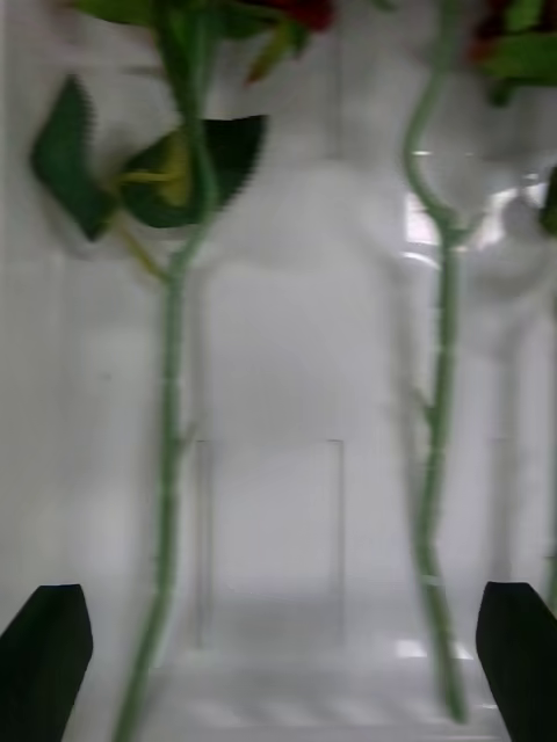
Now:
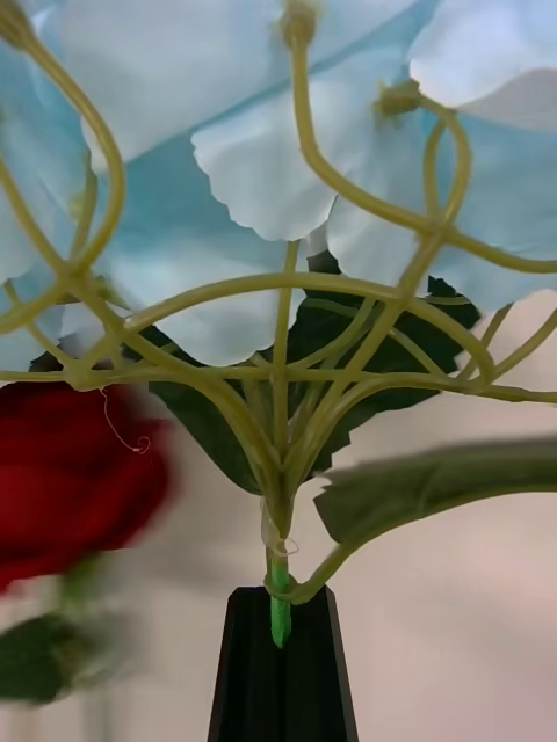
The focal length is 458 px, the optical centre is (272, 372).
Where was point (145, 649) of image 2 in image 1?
out of view
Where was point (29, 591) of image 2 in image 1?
out of view
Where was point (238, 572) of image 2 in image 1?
out of view
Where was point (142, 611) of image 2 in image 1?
out of view
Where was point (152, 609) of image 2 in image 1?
out of view
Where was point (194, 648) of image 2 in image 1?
out of view
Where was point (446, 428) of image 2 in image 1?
out of view
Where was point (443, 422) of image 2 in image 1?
out of view
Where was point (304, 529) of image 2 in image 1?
out of view
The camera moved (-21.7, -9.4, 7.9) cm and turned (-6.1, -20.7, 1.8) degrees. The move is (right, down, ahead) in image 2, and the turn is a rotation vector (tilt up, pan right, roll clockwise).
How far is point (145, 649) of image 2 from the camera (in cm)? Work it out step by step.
In image 1: out of view, so can't triangulate
Depth ~ 21.3 cm
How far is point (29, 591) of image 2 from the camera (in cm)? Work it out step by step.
In image 1: out of view, so can't triangulate
Depth ~ 23.7 cm
